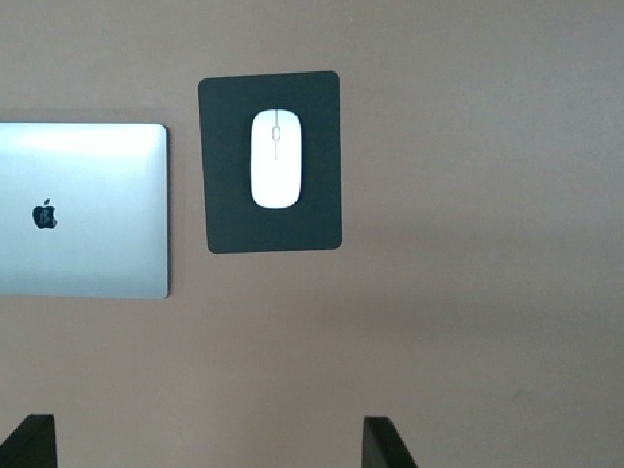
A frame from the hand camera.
the white mouse physical width - 0.058 m
max dimension of the white mouse - 0.115 m
distance camera to the laptop - 0.640 m
